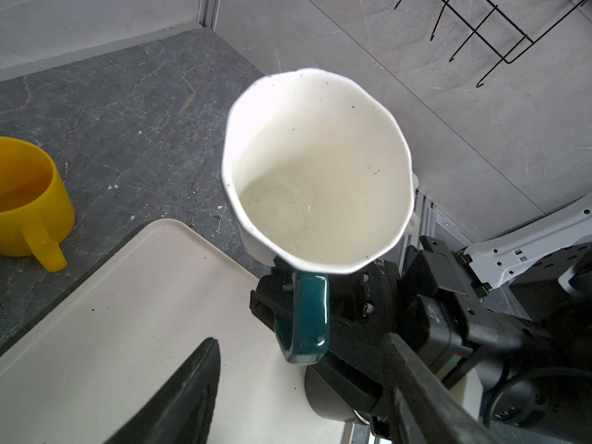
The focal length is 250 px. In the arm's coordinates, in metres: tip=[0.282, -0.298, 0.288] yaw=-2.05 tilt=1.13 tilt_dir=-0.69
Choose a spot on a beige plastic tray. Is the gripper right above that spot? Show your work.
Beige plastic tray: pixel (68, 384)
Where the gripper would land: (292, 356)
Offset right in the picture: about -0.132 m
Offset up in the picture: about 0.002 m
Picture right, in the arm's axes = (cos(yaw), sin(yaw)) = (cos(-2.05), sin(-2.05)) = (-0.461, -0.887)
Picture up, in the arm's axes = (-sin(yaw), cos(yaw)) = (0.887, -0.461)
Move = offset right * picture right + offset up * picture up = -0.132 * (-0.461, -0.887) + 0.002 * (0.887, -0.461) = (0.063, 0.116) m
Goal = tip + move = (0.282, -0.298) + (0.063, 0.116) = (0.345, -0.182) m
Distance to move = sqrt(0.063^2 + 0.116^2) = 0.132 m
Lined up (within 0.02 m)? 0.132 >= 0.02, so no
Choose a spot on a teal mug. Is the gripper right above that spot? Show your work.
Teal mug: pixel (319, 150)
Where the gripper would land: (292, 356)
Offset right in the picture: about 0.009 m
Offset up in the picture: about 0.098 m
Picture right, in the arm's axes = (cos(yaw), sin(yaw)) = (cos(-2.05), sin(-2.05)) = (-0.461, -0.887)
Picture up, in the arm's axes = (-sin(yaw), cos(yaw)) = (0.887, -0.461)
Move = offset right * picture right + offset up * picture up = 0.009 * (-0.461, -0.887) + 0.098 * (0.887, -0.461) = (0.083, -0.053) m
Goal = tip + move = (0.282, -0.298) + (0.083, -0.053) = (0.365, -0.351) m
Distance to move = sqrt(0.083^2 + (-0.053)^2) = 0.098 m
Lined up (within 0.02 m)? 0.098 >= 0.02, so no
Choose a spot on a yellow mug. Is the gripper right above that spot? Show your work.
Yellow mug: pixel (31, 210)
Where the gripper would land: (292, 356)
Offset right in the picture: about -0.191 m
Offset up in the picture: about 0.122 m
Picture right, in the arm's axes = (cos(yaw), sin(yaw)) = (cos(-2.05), sin(-2.05)) = (-0.461, -0.887)
Picture up, in the arm's axes = (-sin(yaw), cos(yaw)) = (0.887, -0.461)
Move = offset right * picture right + offset up * picture up = -0.191 * (-0.461, -0.887) + 0.122 * (0.887, -0.461) = (0.196, 0.113) m
Goal = tip + move = (0.282, -0.298) + (0.196, 0.113) = (0.478, -0.185) m
Distance to move = sqrt(0.196^2 + 0.113^2) = 0.226 m
Lined up (within 0.02 m)? 0.226 >= 0.02, so no
